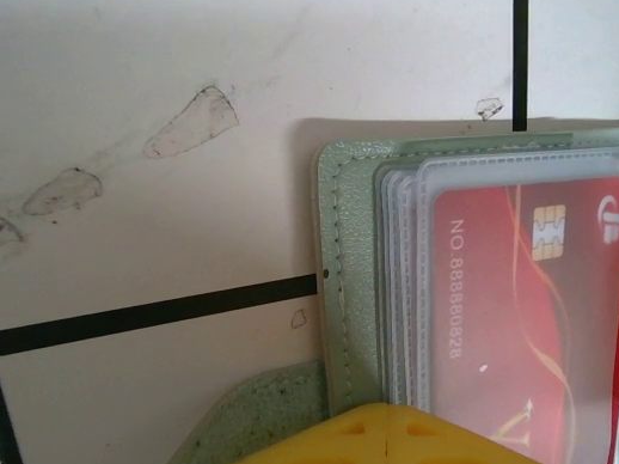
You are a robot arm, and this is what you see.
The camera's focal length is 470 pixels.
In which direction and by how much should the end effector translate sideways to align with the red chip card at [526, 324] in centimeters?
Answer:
2.9 centimeters to the right
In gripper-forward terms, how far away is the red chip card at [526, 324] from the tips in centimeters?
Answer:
1.4 centimeters
